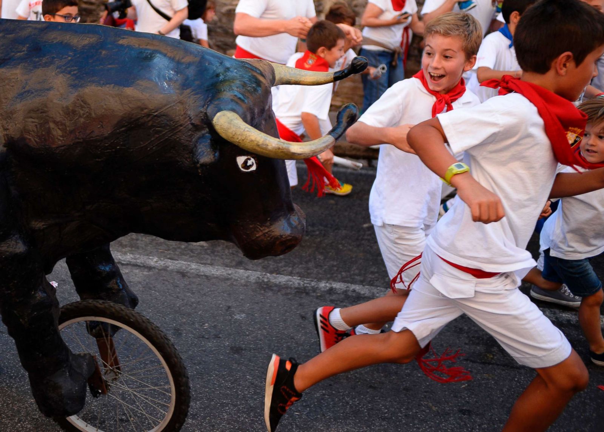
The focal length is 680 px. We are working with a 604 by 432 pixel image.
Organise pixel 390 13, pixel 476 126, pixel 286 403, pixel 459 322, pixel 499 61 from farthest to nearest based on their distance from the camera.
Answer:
1. pixel 390 13
2. pixel 499 61
3. pixel 459 322
4. pixel 286 403
5. pixel 476 126

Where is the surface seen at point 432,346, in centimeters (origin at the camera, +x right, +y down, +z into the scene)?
(68, 68, 351)

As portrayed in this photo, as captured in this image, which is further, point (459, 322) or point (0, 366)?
point (459, 322)

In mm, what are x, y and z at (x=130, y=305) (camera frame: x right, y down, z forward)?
(-725, 381, 2875)

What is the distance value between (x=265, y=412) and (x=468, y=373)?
1.11 m

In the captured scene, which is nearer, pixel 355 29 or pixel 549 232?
pixel 549 232

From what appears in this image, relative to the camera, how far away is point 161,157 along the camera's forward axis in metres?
2.22

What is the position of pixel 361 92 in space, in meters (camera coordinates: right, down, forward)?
(0.77, -1.60, 8.81)

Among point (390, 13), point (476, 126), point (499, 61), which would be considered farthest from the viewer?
point (390, 13)

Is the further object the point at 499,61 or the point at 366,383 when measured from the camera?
the point at 499,61

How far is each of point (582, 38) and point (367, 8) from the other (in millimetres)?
4657

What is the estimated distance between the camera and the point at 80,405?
246 cm

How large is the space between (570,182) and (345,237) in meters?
2.59

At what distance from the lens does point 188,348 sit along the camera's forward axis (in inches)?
134

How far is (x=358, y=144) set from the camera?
282 centimetres

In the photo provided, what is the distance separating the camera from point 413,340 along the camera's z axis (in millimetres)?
2541

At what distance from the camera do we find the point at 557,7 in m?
2.30

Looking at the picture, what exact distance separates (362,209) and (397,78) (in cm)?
206

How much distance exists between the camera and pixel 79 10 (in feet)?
30.6

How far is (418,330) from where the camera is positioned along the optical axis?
2.51 m

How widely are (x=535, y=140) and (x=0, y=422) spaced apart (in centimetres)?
238

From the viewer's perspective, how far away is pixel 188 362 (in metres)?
3.29

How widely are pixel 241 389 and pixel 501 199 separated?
4.91 feet
